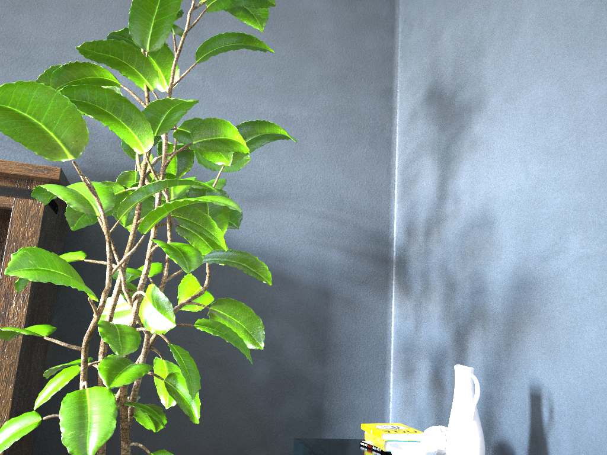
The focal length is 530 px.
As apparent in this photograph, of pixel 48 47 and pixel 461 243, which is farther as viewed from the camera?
pixel 48 47

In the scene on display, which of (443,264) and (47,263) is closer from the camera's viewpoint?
(47,263)

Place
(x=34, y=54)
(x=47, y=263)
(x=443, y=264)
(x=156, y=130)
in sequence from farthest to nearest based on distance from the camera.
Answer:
(x=34, y=54) > (x=443, y=264) > (x=156, y=130) > (x=47, y=263)

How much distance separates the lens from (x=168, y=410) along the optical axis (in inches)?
78.6

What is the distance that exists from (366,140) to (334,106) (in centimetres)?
21

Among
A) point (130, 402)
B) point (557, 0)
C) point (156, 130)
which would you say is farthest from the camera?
point (557, 0)

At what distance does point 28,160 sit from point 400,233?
61.0 inches

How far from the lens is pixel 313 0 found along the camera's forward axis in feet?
8.21

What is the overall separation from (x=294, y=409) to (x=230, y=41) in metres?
1.41

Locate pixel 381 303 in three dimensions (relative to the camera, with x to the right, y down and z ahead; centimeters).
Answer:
(34, 29, 231)

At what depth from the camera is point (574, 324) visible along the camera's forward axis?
1299mm

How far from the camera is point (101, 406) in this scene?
103cm

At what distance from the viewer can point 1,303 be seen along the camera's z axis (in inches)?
60.4

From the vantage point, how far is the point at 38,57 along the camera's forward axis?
6.93ft

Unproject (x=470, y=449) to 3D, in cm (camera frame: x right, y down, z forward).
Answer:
(39, 50, 122)

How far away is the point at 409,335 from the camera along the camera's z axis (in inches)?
84.4

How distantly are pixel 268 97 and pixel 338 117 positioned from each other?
1.09 ft

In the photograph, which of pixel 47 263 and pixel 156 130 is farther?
pixel 156 130

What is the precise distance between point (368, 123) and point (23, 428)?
1.86 metres

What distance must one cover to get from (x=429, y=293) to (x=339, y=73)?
44.4 inches

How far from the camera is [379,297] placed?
7.57ft

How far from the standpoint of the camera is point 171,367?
1.47 meters

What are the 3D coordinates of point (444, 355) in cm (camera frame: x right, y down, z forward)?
(50, 42, 186)
